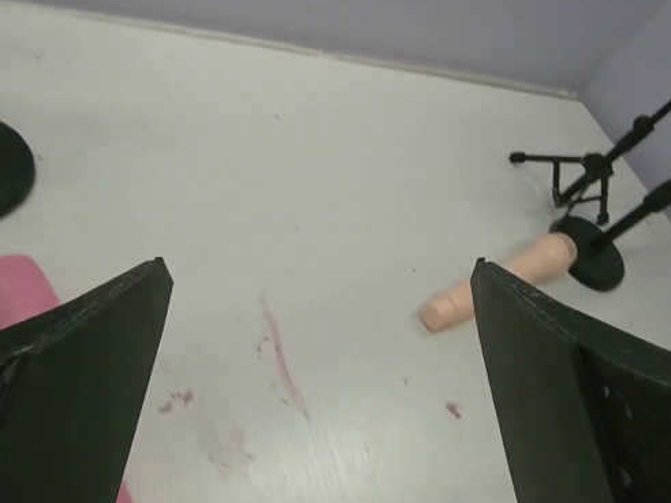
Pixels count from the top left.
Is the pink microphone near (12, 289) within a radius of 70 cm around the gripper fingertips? Yes.
